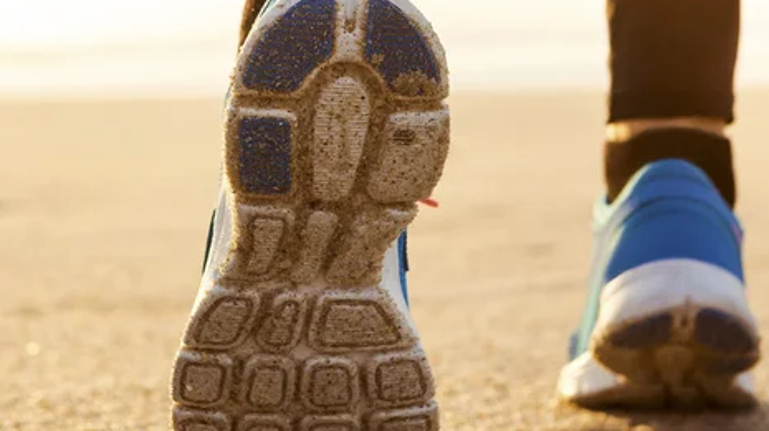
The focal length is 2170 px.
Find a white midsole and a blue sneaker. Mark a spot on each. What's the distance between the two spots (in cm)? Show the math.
White midsole: at (670, 293), depth ≈ 108.0 cm
Blue sneaker: at (316, 251), depth ≈ 88.5 cm
Offset across the image ≈ 16.4 cm
Depth offset = 108.0 - 88.5 = 19.5 cm
Distance = √(offset across the image² + depth offset²) = √(16.4² + 19.5²) = 25.5 cm
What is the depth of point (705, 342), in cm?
108.3
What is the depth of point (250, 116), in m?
0.871
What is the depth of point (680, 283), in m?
1.084
